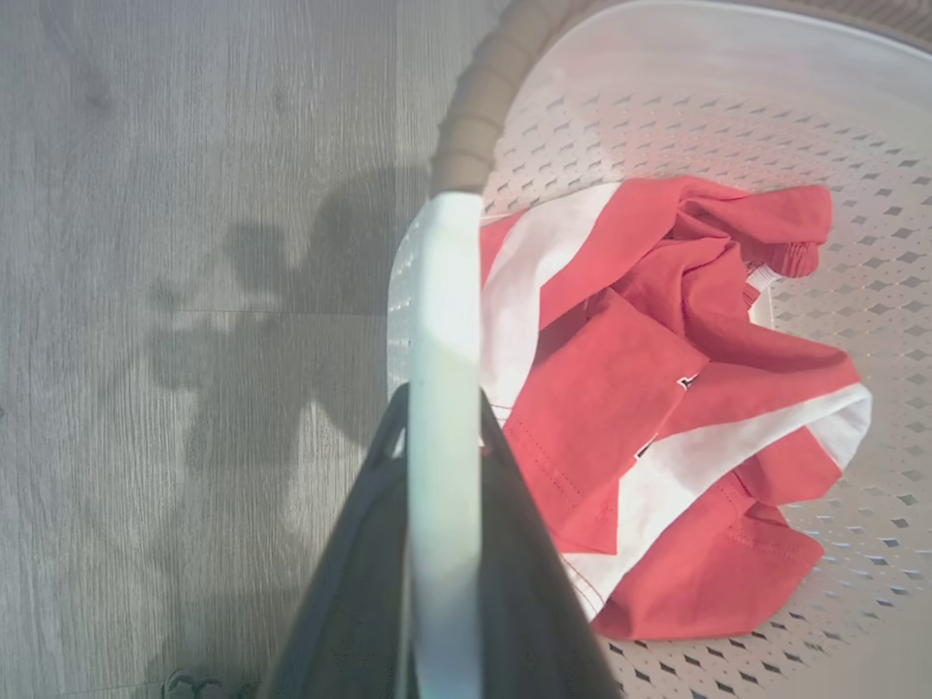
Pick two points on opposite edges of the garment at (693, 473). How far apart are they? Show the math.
Real size ≈ 19.3 cm
Edges: (633, 180), (726, 633)
Size in the image = √((726 - 633)² + (633 - 180)²) = 462 px
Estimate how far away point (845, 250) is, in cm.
23.8
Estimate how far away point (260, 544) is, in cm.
40.3
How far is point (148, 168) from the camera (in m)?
0.365
